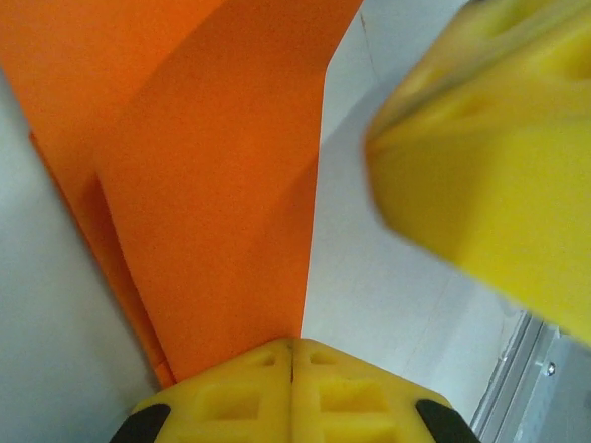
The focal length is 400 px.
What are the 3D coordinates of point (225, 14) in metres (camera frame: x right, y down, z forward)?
(-0.012, -0.037, 0.068)

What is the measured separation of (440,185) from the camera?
0.04 metres

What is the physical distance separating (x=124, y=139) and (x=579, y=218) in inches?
2.31

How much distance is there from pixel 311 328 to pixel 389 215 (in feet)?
0.19

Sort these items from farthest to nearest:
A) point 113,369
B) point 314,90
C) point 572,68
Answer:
point 314,90 > point 113,369 > point 572,68

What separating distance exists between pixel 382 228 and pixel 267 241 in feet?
0.15

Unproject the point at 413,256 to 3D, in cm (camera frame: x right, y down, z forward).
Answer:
(3.9, 1.2, 13.3)

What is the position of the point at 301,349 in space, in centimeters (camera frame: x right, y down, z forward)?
(0.1, 2.7, 8.5)

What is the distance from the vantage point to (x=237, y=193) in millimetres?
75

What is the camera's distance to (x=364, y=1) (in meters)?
0.10

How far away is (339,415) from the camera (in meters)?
0.06

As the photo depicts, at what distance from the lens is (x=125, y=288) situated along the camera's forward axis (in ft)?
0.21

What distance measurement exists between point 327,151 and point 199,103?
3.7 centimetres

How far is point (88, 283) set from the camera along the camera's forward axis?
6.1 cm

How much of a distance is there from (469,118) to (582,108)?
1.1 cm

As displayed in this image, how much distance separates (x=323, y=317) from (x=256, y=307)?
0.087 ft

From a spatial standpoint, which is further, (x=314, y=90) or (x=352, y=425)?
(x=314, y=90)

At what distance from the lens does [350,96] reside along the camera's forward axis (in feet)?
0.32

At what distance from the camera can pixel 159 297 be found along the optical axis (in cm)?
6.7

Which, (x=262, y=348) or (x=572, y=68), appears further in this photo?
(x=262, y=348)

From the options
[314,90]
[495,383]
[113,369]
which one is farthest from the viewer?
[495,383]

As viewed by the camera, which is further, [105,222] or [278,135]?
[278,135]

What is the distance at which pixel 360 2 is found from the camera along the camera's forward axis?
95 mm
